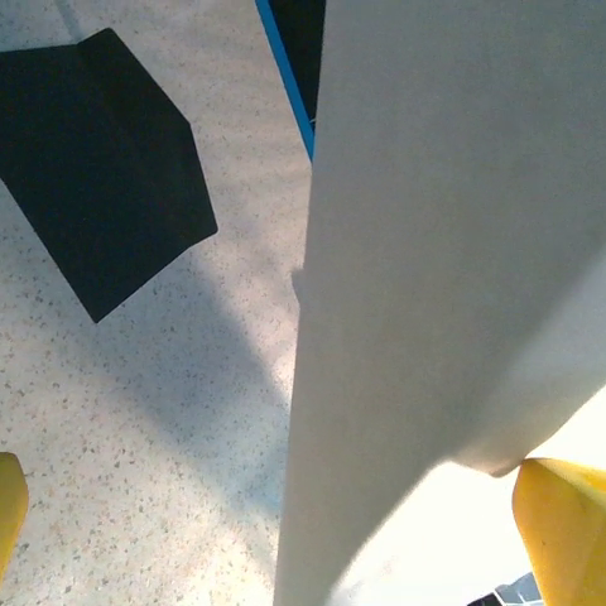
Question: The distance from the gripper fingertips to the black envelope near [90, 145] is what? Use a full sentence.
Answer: Distance from the claw tips to the black envelope near [90, 145] is estimated at 32.5 centimeters.

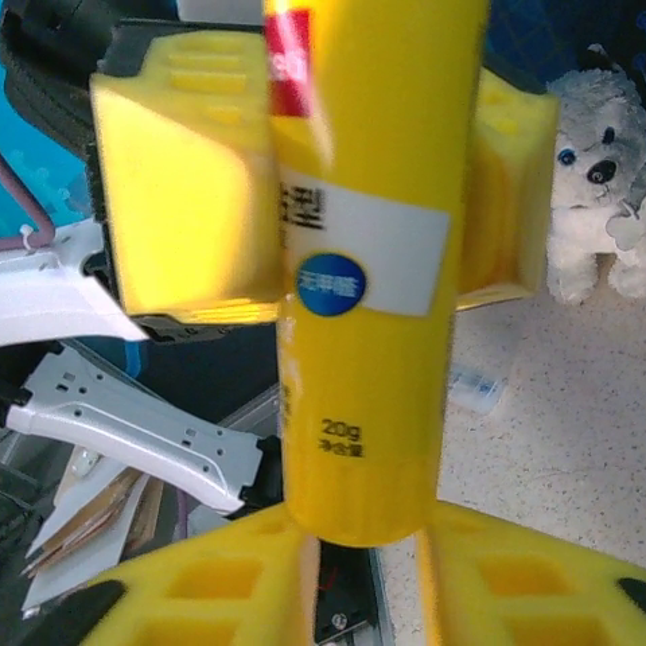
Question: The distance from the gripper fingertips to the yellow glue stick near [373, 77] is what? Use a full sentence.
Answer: Distance from the claw tips to the yellow glue stick near [373, 77] is estimated at 7.2 centimeters.

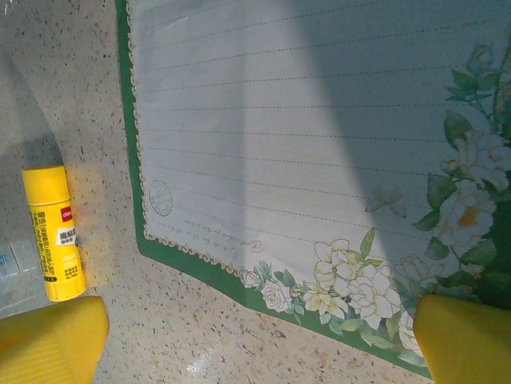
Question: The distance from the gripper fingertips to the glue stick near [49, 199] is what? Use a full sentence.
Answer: Distance from the claw tips to the glue stick near [49, 199] is estimated at 18.8 centimeters.

